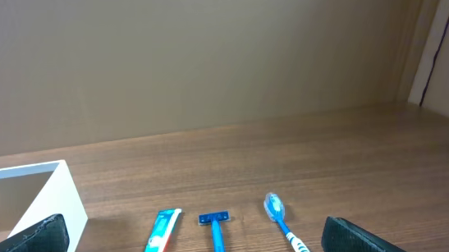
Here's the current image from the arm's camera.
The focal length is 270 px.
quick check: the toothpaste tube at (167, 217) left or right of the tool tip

left

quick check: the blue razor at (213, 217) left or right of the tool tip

right

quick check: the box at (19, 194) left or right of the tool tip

left

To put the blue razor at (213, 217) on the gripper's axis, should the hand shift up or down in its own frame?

down

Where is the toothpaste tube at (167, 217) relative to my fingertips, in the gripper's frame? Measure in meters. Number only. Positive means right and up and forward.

(-0.048, -0.182, 0.204)

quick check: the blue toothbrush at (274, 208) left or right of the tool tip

right

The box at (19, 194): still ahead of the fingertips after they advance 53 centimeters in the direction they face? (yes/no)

no

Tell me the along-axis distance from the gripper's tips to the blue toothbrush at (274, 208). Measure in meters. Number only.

0.197

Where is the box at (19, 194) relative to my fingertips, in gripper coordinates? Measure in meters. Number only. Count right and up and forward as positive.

(-0.251, -0.157, 0.218)

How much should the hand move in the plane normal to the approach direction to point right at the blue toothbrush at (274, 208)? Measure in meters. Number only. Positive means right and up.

(0.092, -0.161)

